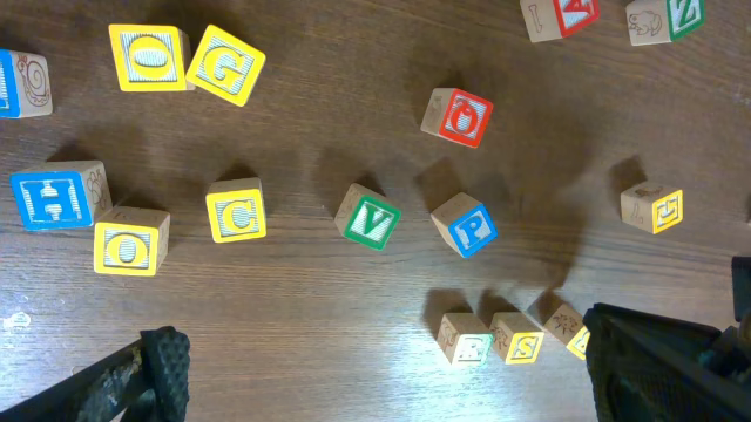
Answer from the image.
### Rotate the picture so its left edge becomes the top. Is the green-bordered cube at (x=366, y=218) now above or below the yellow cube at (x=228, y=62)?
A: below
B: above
A: below

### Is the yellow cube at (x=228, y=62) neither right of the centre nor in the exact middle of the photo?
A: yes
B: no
A: yes

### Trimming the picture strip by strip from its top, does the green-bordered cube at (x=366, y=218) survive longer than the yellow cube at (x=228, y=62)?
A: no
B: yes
B: yes

